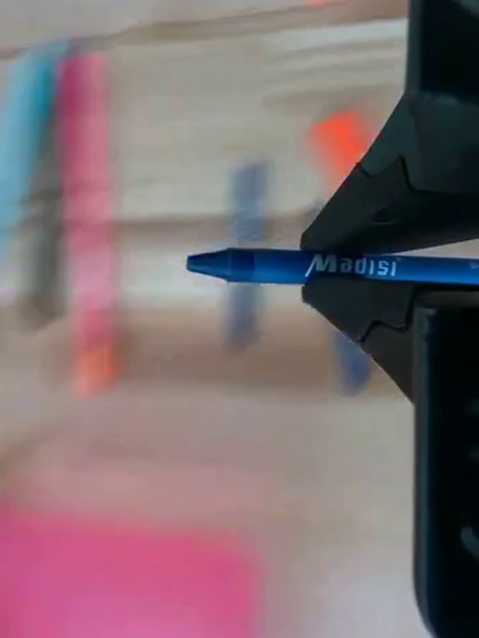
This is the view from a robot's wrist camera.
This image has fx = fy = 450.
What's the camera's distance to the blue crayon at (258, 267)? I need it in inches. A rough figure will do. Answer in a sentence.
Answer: From the lens, the blue crayon at (258, 267) is about 4 inches away.
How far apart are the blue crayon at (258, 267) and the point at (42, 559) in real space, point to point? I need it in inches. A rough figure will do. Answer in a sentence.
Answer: The straight-line distance between the blue crayon at (258, 267) and the point at (42, 559) is 10 inches.
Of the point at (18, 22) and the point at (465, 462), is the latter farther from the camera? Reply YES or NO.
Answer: NO
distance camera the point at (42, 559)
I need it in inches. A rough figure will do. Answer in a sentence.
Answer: In this image, the depth of the point at (42, 559) is roughly 10 inches.
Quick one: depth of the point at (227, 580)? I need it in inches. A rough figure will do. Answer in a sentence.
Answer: The point at (227, 580) lies at roughly 9 inches from the camera.
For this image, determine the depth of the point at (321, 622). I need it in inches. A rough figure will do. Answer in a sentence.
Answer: The image puts the point at (321, 622) at a depth of 9 inches.
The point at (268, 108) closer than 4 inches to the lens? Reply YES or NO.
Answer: NO
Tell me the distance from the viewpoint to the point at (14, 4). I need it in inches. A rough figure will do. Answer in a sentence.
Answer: The distance from the camera to the point at (14, 4) is 10 inches.
